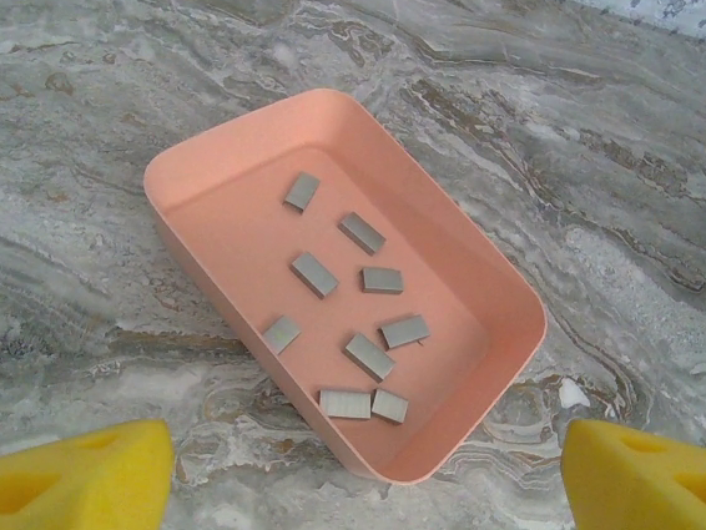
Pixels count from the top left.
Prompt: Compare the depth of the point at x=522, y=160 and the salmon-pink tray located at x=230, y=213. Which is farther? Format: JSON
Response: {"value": "point at x=522, y=160"}

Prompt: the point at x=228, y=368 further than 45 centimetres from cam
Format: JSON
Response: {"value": false}

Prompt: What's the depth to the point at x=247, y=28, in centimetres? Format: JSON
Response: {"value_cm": 34.0}

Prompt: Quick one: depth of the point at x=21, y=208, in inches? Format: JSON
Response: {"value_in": 9.1}

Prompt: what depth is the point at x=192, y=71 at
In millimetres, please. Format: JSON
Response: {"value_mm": 305}

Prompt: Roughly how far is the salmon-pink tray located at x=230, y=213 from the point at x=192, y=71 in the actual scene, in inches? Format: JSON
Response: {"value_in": 4.2}

